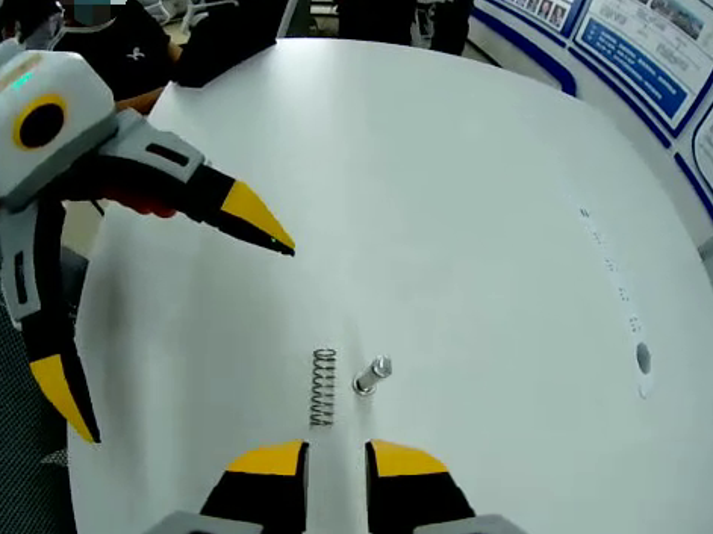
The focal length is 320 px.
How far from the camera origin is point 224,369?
0.199 meters

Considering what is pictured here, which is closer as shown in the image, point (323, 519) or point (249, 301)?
point (323, 519)

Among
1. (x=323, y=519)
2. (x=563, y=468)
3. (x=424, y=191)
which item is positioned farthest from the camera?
(x=424, y=191)

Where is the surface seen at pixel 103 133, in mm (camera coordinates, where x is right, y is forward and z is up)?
(-129, 117, 74)

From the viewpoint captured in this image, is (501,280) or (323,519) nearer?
(323,519)

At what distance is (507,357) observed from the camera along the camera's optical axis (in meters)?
0.237

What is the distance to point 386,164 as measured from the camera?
33.2 centimetres

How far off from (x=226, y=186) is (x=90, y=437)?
0.148 meters

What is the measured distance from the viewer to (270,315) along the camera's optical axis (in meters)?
0.226

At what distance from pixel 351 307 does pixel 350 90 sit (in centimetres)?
33.7

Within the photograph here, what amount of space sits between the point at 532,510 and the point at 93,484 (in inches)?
13.40

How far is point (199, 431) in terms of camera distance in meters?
0.173

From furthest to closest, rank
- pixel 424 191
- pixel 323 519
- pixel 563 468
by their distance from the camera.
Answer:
pixel 424 191 → pixel 563 468 → pixel 323 519

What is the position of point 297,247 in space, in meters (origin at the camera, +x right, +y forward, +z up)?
(-0.048, 0.259, 0.016)

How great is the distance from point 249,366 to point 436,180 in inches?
10.30

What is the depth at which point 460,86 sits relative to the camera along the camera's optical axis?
0.489 m

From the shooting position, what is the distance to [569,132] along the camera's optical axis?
1.671 ft

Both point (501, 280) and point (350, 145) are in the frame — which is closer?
point (501, 280)

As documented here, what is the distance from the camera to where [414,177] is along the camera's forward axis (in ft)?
1.072

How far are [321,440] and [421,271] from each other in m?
0.156

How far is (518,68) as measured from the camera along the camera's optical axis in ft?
7.584

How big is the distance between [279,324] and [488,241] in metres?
0.212

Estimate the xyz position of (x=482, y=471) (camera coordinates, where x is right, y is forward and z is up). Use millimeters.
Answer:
(95, 186, -147)
